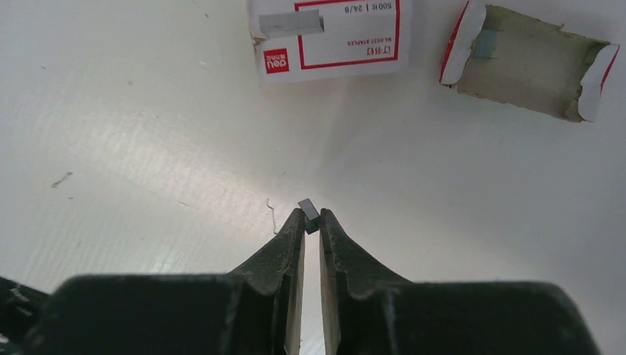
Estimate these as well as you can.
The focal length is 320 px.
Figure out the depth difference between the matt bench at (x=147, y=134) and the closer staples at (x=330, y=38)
2.4 cm.

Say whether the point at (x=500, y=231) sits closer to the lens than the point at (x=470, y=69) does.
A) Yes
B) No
B

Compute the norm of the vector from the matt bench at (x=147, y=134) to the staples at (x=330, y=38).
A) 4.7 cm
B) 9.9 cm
B

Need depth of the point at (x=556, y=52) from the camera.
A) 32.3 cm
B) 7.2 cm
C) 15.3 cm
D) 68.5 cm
C

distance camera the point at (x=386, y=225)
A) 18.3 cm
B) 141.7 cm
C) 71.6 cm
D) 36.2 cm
A

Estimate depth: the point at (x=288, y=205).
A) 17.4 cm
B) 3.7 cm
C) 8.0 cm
A

